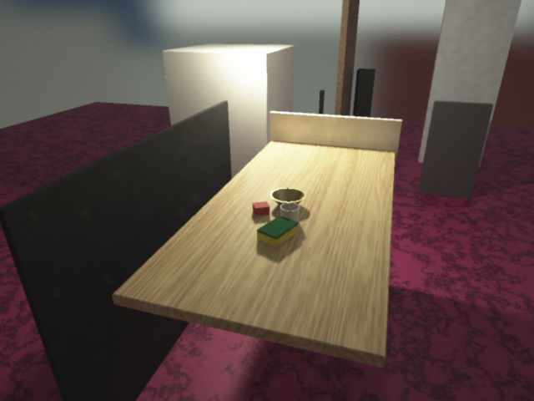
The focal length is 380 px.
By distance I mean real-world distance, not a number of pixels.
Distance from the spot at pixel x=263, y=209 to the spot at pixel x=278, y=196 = 4.3 inches
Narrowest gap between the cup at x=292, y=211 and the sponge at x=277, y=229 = 0.4 inches
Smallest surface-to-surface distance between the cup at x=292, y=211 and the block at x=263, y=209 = 1.7 inches
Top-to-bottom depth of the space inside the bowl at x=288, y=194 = 1.3 inches
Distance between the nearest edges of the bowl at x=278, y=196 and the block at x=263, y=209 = 0.8 inches
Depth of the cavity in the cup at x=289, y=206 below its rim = 1.5 inches
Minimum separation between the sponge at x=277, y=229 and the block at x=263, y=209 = 2.8 inches
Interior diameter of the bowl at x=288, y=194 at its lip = 4.1 inches
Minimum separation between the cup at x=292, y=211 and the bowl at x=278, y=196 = 0.9 inches
